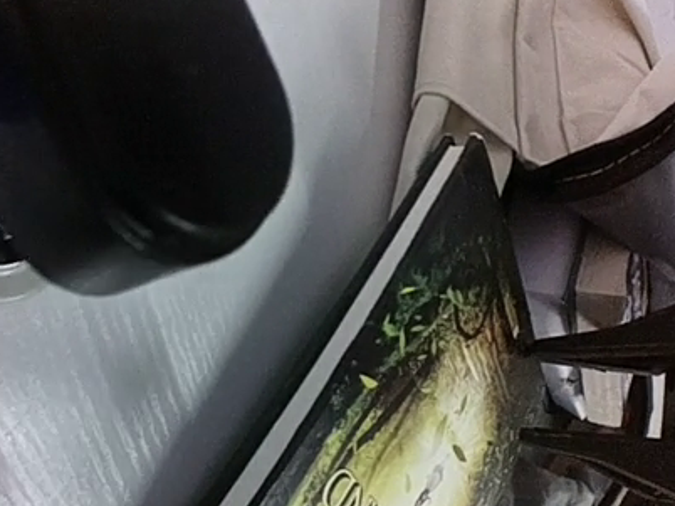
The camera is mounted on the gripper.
Operator: I'd like to know the distance between the surface at 291,374 and the surface at 41,288. Roughly is fine. Use a full sentence.
Robot: The actual distance between the surface at 291,374 and the surface at 41,288 is close to 77 mm.
Operator: I'd like to know the distance between the surface at 640,337 and the surface at 245,281. Roughly is fine. Use a full sentence.
Robot: The actual distance between the surface at 640,337 and the surface at 245,281 is close to 158 mm.
Operator: I'd like to know the distance between the surface at 215,357 and the surface at 266,15. Roughly is fine. Use a full sentence.
Robot: The actual distance between the surface at 215,357 and the surface at 266,15 is close to 89 mm.
Operator: Which one is closer to the lens, the surface at 291,374 or the surface at 215,357, in this image? Use a full sentence.
Robot: Depth-wise, of the surface at 291,374 and the surface at 215,357, the nearer is the surface at 215,357.
